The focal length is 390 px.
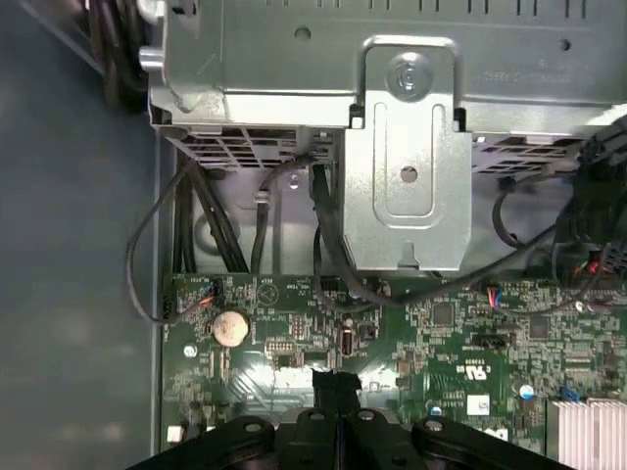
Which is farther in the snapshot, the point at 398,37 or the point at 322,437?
the point at 398,37

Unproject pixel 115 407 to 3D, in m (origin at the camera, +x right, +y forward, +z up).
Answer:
(-0.090, 0.176, -0.076)

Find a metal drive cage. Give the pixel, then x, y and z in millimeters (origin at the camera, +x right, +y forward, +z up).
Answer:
(407, 147), at (36, 147, 35)

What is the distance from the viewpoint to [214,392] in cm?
22.7

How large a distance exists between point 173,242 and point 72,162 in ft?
0.339

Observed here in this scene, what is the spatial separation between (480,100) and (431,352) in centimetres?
14.6

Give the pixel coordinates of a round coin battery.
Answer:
(229, 327)

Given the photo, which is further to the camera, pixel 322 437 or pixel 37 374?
pixel 37 374

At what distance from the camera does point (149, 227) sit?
0.688 feet

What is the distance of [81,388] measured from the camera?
0.148 meters

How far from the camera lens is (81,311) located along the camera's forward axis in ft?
0.485

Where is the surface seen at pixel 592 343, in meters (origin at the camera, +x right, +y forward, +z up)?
(0.170, 0.233, -0.062)

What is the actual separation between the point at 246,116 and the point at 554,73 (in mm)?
121

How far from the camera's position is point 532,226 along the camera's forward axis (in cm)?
24.7

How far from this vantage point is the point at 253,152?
0.196m

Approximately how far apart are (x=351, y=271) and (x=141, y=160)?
0.408ft

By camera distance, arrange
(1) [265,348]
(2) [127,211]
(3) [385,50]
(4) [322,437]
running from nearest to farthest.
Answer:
(4) [322,437] → (3) [385,50] → (2) [127,211] → (1) [265,348]

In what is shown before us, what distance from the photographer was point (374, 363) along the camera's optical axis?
22.9cm

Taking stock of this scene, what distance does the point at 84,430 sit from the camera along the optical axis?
150 mm
